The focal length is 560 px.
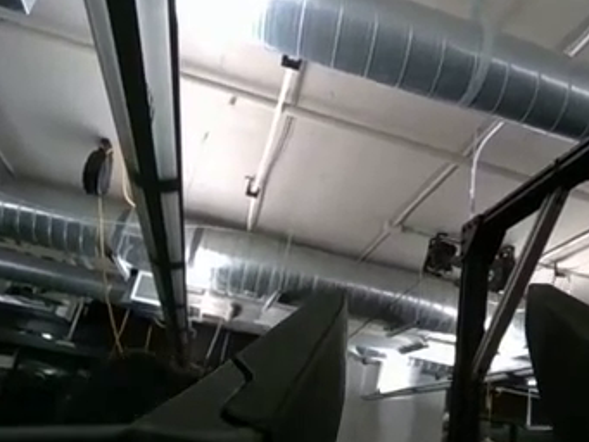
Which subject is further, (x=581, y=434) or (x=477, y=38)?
(x=477, y=38)

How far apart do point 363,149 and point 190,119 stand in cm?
104.5

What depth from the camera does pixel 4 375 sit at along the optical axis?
19.468 ft

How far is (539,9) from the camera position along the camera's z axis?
202.7 cm

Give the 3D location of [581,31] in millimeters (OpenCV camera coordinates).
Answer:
(1142, -759, 2070)

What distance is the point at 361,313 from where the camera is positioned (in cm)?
500.2

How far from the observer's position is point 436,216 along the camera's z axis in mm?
3884

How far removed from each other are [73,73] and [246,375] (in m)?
3.53

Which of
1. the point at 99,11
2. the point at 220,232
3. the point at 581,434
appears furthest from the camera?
the point at 220,232

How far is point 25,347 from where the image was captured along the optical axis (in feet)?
19.90

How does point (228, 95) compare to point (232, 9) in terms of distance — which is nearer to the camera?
point (232, 9)

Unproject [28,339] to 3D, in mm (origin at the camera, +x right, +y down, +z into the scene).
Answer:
(-2611, 1173, 6054)

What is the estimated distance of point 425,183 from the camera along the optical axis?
11.454ft

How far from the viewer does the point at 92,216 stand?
4731 mm

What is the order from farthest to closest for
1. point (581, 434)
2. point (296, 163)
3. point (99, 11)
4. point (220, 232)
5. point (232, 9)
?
1. point (220, 232)
2. point (296, 163)
3. point (232, 9)
4. point (99, 11)
5. point (581, 434)

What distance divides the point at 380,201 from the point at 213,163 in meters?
1.16

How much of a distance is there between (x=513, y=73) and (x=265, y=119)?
1.71 meters

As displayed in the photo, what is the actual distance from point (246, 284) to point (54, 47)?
2444 mm

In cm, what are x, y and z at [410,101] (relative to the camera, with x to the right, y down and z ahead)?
(58.7, -60.9, 277.0)

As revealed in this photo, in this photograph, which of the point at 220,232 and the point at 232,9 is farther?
the point at 220,232

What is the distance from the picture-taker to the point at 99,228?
4.68 m

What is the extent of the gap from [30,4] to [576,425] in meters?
2.25

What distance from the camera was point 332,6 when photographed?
1.73 m
